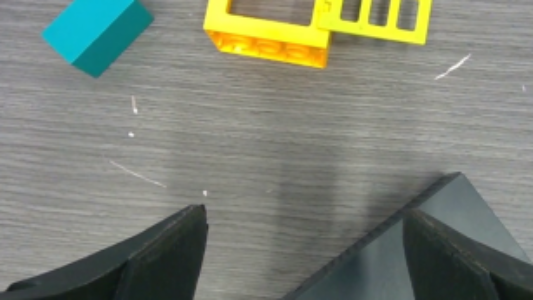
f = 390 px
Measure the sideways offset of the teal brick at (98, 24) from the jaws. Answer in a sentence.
In the left-right direction, the teal brick at (98, 24) is displaced from the claw by 0.110 metres to the left.

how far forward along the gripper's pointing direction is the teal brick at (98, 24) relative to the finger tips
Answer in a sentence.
To be level with the teal brick at (98, 24), the gripper must still advance 0.108 metres.

